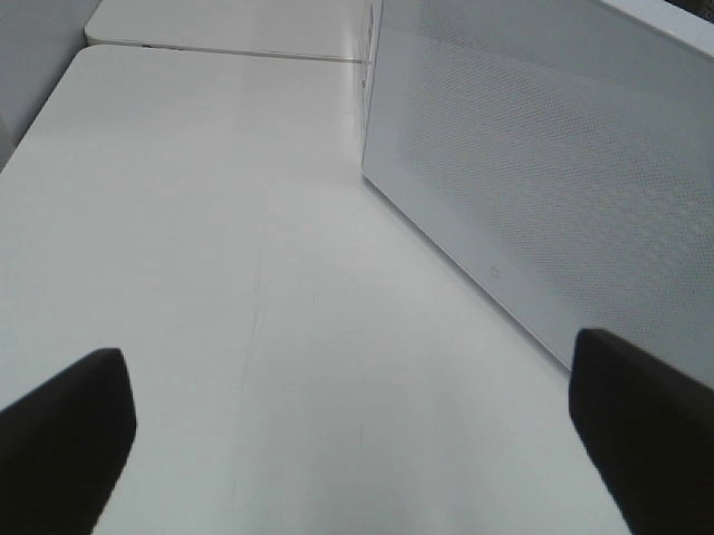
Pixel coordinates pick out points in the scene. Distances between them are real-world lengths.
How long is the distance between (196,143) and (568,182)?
386mm

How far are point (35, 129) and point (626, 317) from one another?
581 mm

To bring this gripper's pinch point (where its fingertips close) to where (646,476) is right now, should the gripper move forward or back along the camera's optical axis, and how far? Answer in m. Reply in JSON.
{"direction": "back", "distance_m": 0.024}

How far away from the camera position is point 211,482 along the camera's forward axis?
356 mm

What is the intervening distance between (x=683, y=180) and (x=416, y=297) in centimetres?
22.6

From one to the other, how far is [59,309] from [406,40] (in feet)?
1.126

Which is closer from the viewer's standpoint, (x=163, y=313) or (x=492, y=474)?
(x=492, y=474)

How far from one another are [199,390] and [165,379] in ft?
0.086

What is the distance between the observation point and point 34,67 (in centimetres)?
60.4

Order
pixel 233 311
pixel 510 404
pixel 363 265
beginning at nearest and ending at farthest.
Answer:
pixel 510 404 → pixel 233 311 → pixel 363 265

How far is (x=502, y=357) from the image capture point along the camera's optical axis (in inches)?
17.14

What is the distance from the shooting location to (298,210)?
1.738 ft

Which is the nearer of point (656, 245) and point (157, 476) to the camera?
point (656, 245)

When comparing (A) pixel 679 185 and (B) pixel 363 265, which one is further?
(B) pixel 363 265

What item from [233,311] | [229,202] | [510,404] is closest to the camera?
[510,404]

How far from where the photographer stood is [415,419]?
15.55 inches

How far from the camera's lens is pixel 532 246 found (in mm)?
407

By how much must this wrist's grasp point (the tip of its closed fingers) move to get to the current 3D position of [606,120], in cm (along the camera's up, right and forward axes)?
(10.3, 14.6, 20.1)

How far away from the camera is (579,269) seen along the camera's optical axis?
1.245ft

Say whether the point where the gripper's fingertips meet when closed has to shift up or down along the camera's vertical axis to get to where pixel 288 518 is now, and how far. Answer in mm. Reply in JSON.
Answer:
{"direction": "down", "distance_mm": 140}

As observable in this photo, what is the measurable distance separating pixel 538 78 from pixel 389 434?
0.841 ft

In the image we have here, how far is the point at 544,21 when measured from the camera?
0.329 meters

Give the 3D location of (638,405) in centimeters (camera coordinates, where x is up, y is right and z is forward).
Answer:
(-2.8, 5.0, 9.7)

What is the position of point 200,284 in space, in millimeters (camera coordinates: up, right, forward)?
(-35, -129, 462)

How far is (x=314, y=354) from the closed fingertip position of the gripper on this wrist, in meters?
0.310

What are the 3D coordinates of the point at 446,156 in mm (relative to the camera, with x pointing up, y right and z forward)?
(70, 74, 444)

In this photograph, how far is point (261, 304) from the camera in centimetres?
45.2
